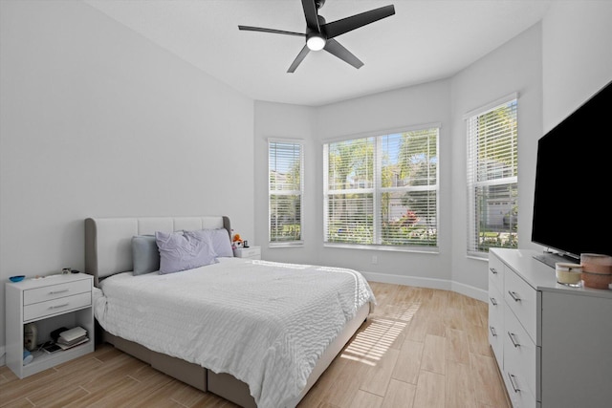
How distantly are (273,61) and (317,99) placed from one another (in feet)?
4.45

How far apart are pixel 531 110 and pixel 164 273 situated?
401 cm

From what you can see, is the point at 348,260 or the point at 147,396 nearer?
the point at 147,396

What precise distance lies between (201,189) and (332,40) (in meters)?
2.39

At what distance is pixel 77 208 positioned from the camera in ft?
8.04

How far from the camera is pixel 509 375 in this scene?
1612 millimetres

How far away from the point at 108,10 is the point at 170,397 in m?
3.33

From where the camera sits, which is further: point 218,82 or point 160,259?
point 218,82

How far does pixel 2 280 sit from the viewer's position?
2.04 metres

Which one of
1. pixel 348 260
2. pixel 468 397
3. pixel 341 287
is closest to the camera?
pixel 468 397

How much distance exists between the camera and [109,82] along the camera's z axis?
8.86 ft

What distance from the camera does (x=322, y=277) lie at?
2.42m

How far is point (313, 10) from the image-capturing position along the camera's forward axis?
2.07m

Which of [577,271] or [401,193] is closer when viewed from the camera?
[577,271]

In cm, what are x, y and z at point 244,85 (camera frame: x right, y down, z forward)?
(-93, -178, 416)

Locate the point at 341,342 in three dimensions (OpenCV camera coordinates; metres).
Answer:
(0.29, 1.10, 2.20)

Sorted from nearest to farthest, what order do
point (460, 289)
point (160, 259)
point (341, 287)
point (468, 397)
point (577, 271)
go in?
point (577, 271), point (468, 397), point (341, 287), point (160, 259), point (460, 289)

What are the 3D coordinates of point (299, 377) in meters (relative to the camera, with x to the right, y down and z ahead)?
(-0.03, 0.89, 1.42)

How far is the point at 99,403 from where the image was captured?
166 centimetres

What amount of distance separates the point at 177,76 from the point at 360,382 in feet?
12.1

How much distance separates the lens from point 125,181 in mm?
2828

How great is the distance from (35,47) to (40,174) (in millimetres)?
1022

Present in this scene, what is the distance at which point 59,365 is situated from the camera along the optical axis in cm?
206
